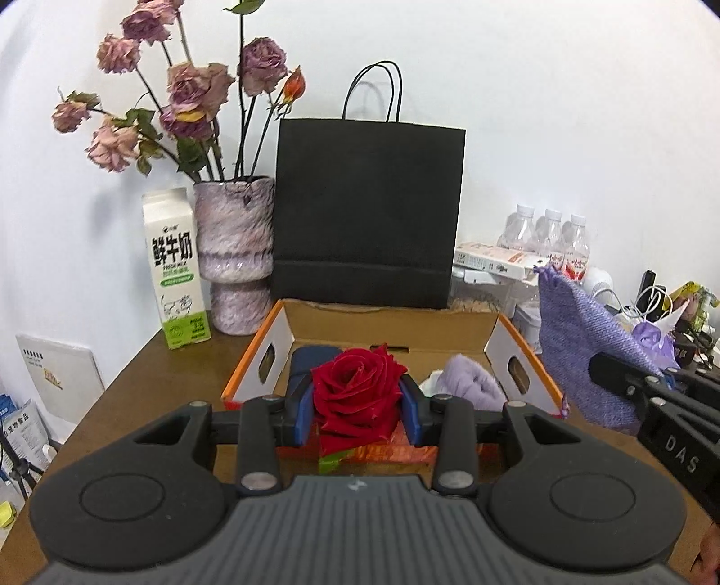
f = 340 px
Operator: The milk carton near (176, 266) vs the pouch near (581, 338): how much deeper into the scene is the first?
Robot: That's about 24.5cm.
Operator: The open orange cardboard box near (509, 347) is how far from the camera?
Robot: Maybe 41.7cm.
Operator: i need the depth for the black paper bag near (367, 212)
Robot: It's about 43.6cm away.
